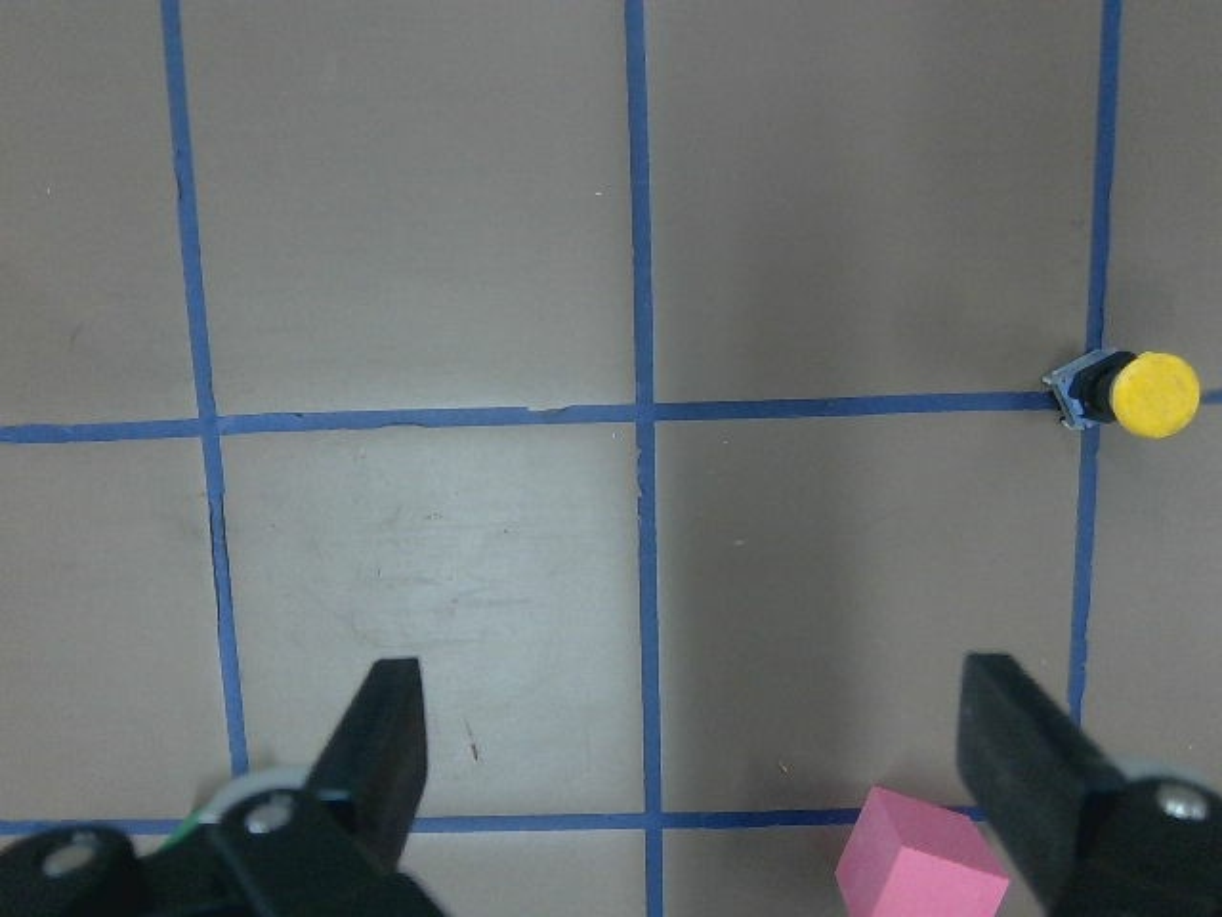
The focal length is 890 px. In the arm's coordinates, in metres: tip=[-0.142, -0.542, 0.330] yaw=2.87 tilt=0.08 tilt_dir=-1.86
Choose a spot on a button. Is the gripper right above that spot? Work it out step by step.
Button: at (1125, 392)
Going straight down, the gripper lands at: (660, 451)
Gap right in the image ≈ 0.208 m
Gap up in the image ≈ 0.034 m
Image right, in the arm's axes = (cos(yaw), sin(yaw)) = (cos(2.87), sin(2.87)) = (-0.963, 0.268)
Image up, in the arm's axes = (-sin(yaw), cos(yaw)) = (-0.268, -0.963)
Move = gap right · image right + gap up · image up = 0.208 · (-0.963, 0.268) + 0.034 · (-0.268, -0.963) = (-0.209, 0.023) m
Goal = tip + move = (-0.142, -0.542) + (-0.209, 0.023) = (-0.351, -0.519) m
Length of the move = √((-0.209)² + 0.023²) = 0.210 m
Lined up (within 0.02 m)? 0.210 ≥ 0.02, so no
